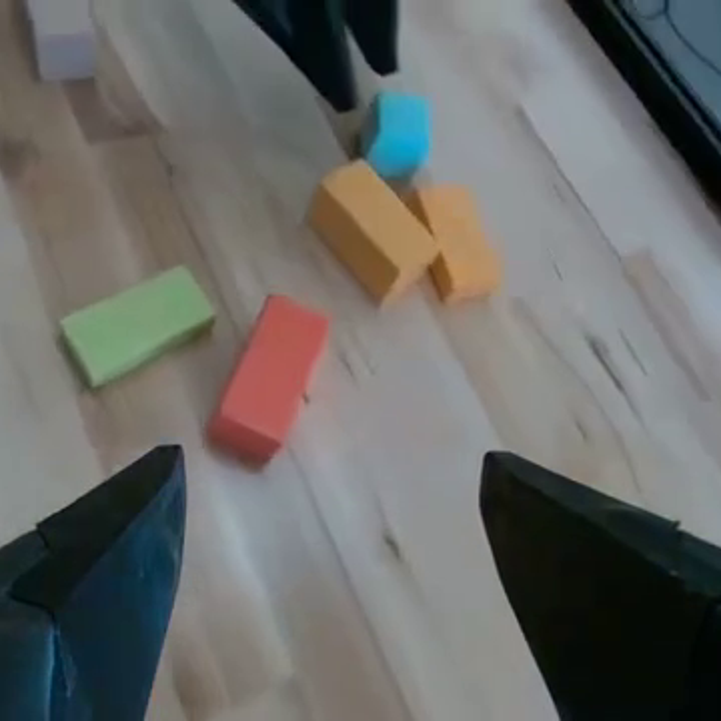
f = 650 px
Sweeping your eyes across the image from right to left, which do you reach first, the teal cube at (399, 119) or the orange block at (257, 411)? The teal cube.
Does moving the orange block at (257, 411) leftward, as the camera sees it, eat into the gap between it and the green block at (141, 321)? Yes.
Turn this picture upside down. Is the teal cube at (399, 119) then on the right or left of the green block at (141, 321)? Left.
